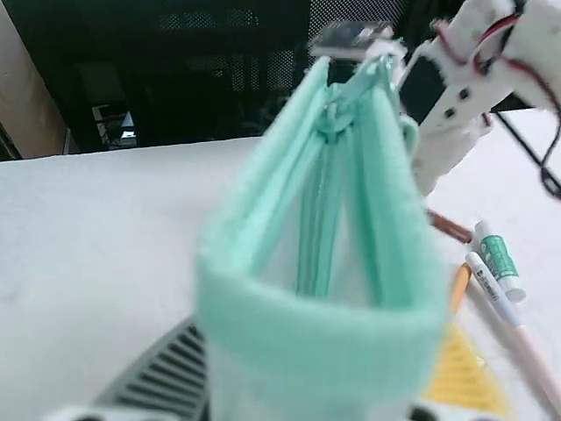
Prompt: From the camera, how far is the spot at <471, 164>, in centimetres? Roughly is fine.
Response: Approximately 43 centimetres.

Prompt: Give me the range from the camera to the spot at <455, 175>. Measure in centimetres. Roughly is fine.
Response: Looks like 41 centimetres.

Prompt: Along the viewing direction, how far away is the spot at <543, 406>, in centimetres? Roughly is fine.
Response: Its depth is about 24 centimetres.

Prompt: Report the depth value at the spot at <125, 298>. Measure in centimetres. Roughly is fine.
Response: Estimated at 31 centimetres.

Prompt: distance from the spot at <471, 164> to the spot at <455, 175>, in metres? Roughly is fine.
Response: Roughly 0.03 metres in a straight line.

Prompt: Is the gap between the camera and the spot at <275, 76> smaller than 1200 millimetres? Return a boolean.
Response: True

